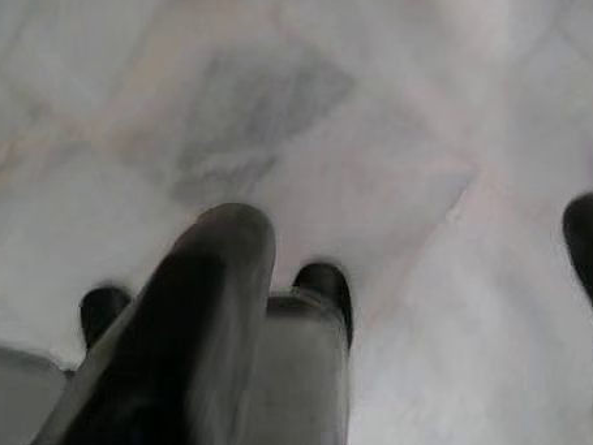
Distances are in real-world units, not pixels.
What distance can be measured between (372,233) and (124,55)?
0.371 metres

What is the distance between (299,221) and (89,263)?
10.10 inches

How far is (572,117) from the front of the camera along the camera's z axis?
0.584 metres

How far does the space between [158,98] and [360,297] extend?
34.0 cm

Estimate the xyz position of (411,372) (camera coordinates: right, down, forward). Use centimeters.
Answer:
(13.3, 17.3, 60.5)

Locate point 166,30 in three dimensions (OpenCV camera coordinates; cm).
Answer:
(-15.7, -23.4, 64.1)

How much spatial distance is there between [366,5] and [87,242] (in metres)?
0.438

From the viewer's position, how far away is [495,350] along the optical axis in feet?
1.940

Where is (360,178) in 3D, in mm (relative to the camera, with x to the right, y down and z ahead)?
(76, -52, 610)

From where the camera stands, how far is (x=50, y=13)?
0.660m

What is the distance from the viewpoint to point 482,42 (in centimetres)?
59.2

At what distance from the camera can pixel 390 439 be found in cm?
61.3

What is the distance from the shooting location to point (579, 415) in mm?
586

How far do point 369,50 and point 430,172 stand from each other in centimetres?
16.3

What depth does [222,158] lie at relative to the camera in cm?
63.1

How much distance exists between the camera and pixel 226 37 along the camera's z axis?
63.1 centimetres

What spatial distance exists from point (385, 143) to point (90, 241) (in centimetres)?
37.0

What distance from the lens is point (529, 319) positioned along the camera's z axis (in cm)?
59.3
